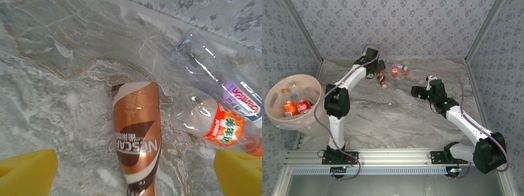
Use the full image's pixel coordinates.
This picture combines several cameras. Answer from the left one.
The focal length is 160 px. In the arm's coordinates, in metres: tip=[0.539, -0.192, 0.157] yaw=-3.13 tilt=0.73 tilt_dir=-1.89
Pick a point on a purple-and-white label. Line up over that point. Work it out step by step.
Purple-and-white label: at (229, 91)
Where the gripper would land: (108, 146)
Offset right in the image: about 0.154 m
Offset up in the image: about 0.073 m
Image right, in the arm's axes = (cos(yaw), sin(yaw)) = (cos(-3.13), sin(-3.13)) = (-1.000, -0.012)
Image up, in the arm's axes = (-sin(yaw), cos(yaw)) = (0.012, -1.000)
Move = offset right * image right + offset up * image up = 0.154 * (-1.000, -0.012) + 0.073 * (0.012, -1.000) = (-0.153, -0.075) m
Target = tip + move = (0.539, -0.192) + (-0.153, -0.075) = (0.386, -0.267) m
Distance to move = sqrt((-0.153)^2 + (-0.075)^2) = 0.170 m
Already lined up (within 0.02 m)? 0.170 >= 0.02, so no
